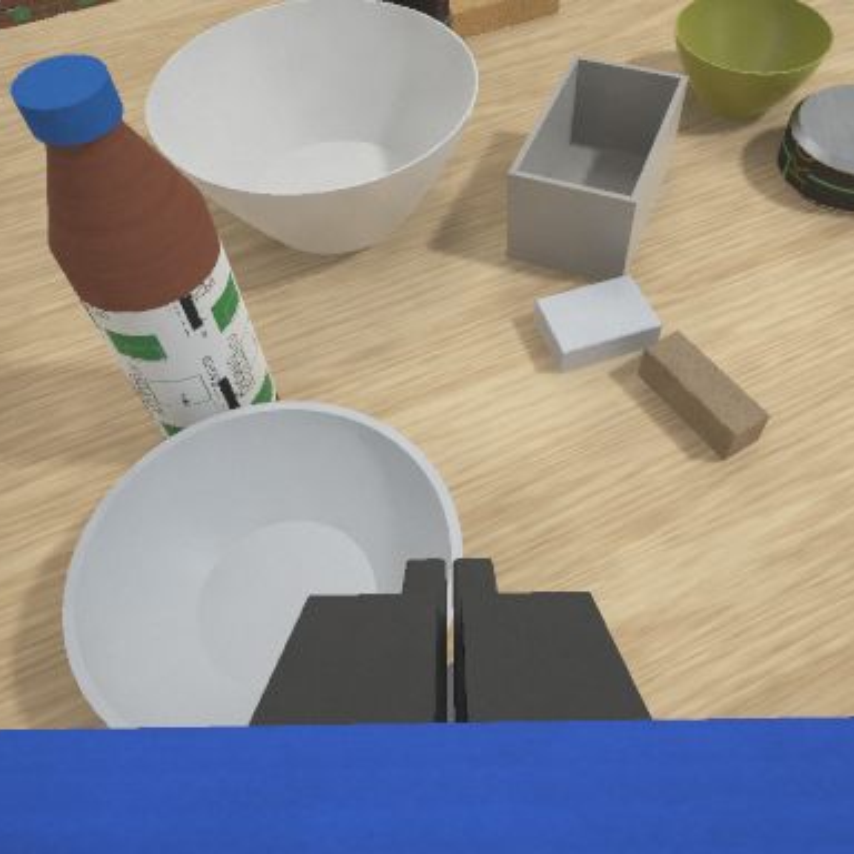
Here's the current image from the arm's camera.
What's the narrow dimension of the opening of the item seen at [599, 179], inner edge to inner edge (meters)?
0.061 metres

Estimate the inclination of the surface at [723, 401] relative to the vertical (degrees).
89 degrees

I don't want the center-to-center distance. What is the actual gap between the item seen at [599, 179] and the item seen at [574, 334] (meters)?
0.007 metres

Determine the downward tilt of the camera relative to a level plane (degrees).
55 degrees

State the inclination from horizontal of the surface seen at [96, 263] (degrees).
67 degrees

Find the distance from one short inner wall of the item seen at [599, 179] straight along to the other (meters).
0.108 metres

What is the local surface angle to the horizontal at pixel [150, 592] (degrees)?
44 degrees

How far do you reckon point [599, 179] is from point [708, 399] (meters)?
0.187 metres

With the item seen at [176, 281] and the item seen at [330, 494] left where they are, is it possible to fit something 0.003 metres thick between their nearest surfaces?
yep

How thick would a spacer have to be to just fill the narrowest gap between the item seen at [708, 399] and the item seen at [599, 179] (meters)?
0.055 metres

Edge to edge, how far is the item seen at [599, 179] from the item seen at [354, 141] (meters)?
0.031 metres

